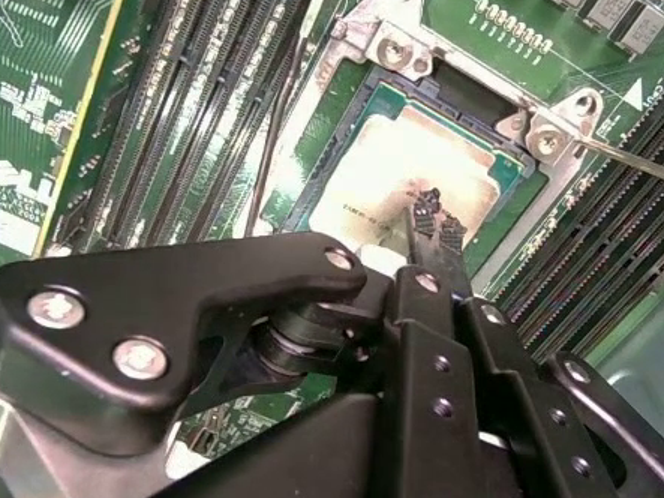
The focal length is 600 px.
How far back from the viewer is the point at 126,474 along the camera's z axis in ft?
0.228

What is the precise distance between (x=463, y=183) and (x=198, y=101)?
2.85 inches

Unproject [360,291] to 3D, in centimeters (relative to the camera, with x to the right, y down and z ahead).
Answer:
(0.6, 0.9, 11.8)

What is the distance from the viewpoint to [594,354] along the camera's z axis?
0.189 metres

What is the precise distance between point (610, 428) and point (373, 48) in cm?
10.0

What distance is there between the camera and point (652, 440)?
107mm

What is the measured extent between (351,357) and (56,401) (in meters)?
0.059

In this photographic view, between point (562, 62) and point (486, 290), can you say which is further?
point (486, 290)

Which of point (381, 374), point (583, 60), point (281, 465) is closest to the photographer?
point (281, 465)

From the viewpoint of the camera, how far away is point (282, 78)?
0.506 feet

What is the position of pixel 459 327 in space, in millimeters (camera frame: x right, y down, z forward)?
(27, 17, 124)

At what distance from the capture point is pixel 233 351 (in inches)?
4.10

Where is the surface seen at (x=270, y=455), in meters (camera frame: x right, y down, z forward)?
(-0.007, 0.025, 0.071)

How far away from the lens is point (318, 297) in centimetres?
10.9

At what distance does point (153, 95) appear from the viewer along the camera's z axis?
0.156 metres

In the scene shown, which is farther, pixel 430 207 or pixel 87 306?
pixel 430 207

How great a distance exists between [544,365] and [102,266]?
8.8cm

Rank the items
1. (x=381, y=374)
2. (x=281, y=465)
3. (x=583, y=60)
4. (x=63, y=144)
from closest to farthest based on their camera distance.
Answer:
(x=281, y=465)
(x=381, y=374)
(x=583, y=60)
(x=63, y=144)

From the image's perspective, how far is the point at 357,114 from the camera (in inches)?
6.11

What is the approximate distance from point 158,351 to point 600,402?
0.085m

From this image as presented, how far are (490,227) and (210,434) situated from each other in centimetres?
11.8

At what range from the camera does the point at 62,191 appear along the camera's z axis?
0.461ft

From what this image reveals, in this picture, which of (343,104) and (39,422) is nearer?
(39,422)
